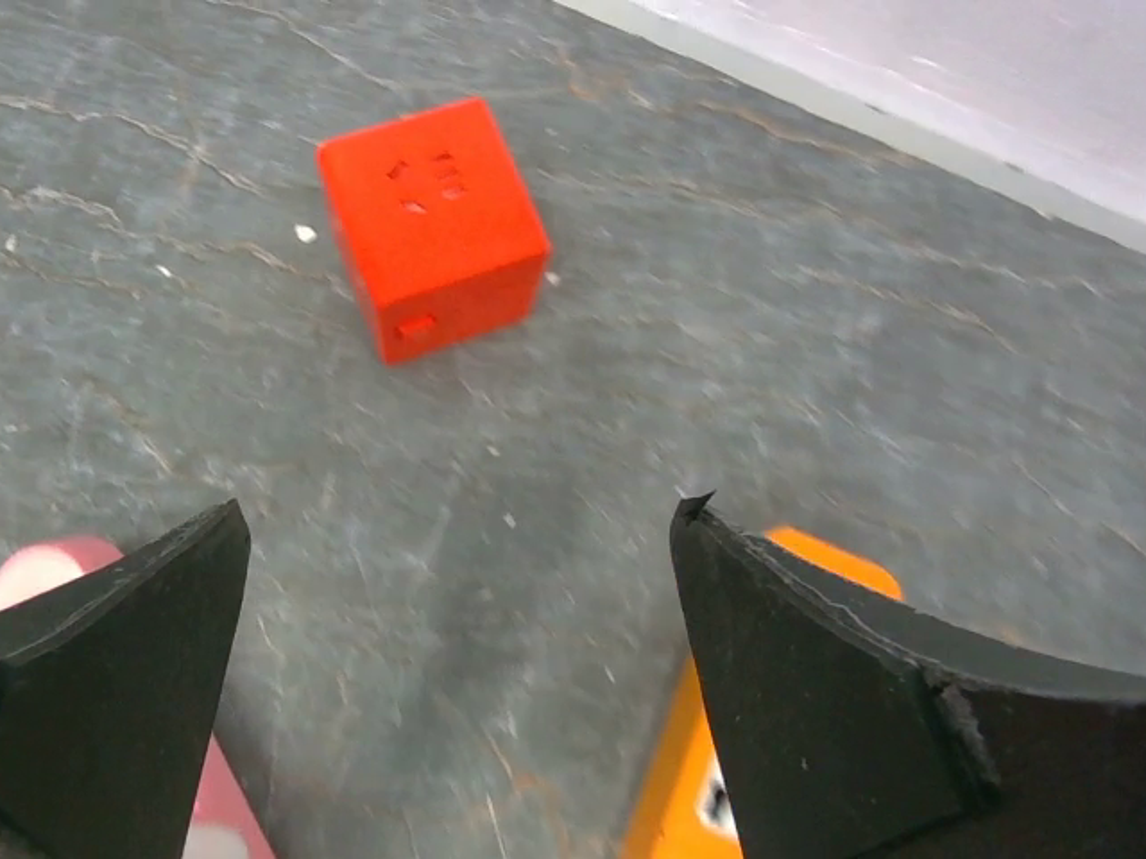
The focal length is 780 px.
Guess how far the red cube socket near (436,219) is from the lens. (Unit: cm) about 24.1 cm
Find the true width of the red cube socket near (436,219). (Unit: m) about 0.061 m
